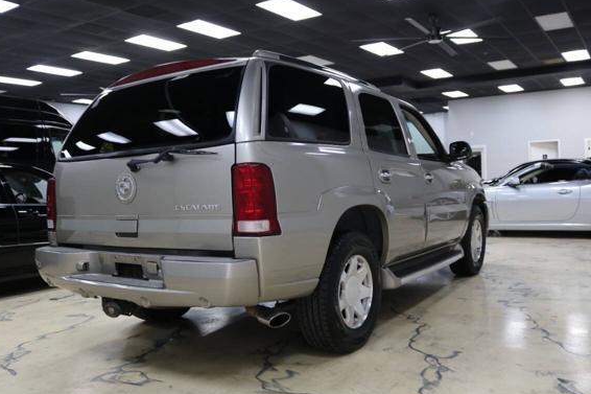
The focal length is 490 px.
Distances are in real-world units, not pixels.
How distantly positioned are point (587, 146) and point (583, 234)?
8625mm

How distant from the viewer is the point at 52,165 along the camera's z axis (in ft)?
16.9

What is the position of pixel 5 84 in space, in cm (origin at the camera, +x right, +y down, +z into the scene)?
(-877, -342, 1488)

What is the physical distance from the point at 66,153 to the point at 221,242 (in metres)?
1.30

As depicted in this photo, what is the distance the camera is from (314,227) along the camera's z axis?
92.5 inches

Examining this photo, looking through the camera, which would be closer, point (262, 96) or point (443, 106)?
point (262, 96)

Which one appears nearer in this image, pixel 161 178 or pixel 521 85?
pixel 161 178

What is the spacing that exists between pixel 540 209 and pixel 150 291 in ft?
23.8

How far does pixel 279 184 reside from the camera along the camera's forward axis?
2.19m

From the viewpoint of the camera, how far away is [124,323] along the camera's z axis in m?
3.48

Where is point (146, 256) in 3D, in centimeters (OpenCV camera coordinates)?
(-71, 28, 232)

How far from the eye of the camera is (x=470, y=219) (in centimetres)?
455

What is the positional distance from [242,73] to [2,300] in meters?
3.54

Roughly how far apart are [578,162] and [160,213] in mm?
7612

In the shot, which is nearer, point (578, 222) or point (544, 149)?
point (578, 222)

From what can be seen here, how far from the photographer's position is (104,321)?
11.7 ft

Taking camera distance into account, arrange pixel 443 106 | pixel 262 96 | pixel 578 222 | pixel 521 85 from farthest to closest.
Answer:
pixel 443 106
pixel 521 85
pixel 578 222
pixel 262 96

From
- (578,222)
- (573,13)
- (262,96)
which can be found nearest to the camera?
(262,96)

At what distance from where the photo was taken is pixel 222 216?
84.6 inches

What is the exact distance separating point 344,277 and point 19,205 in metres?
3.34

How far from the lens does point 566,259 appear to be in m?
5.85

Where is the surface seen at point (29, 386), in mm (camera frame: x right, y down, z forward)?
(-1311, 933, 2439)

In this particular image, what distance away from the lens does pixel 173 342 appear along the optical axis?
119 inches
